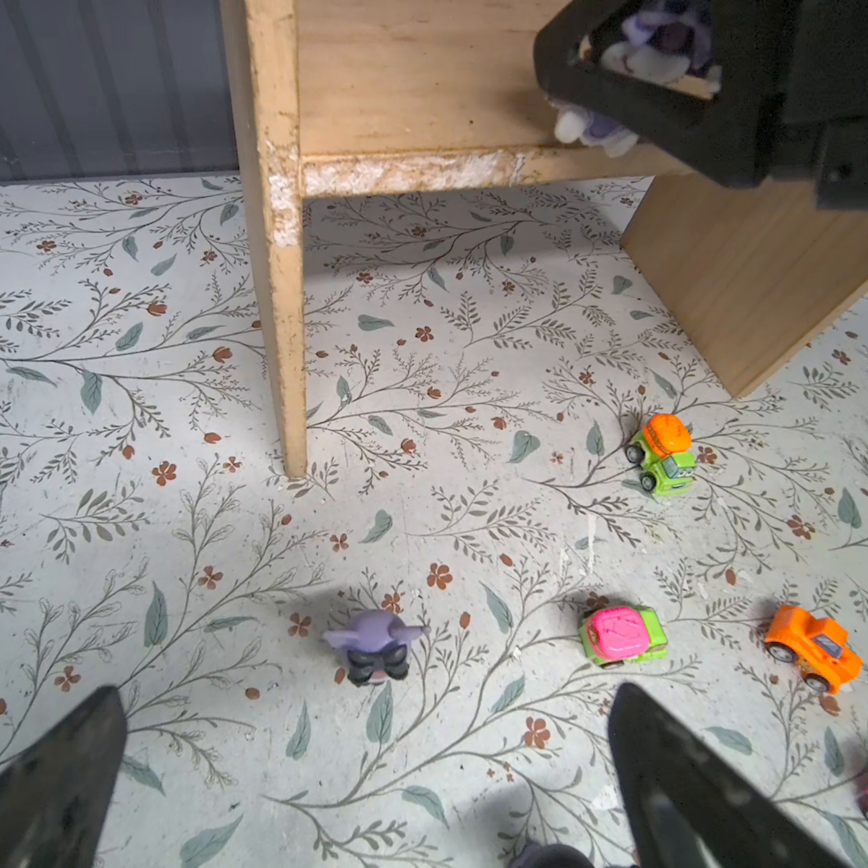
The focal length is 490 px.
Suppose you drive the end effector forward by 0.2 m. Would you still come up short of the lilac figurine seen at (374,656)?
No
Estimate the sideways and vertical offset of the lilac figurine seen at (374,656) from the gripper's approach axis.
Right 0.006 m; down 0.111 m
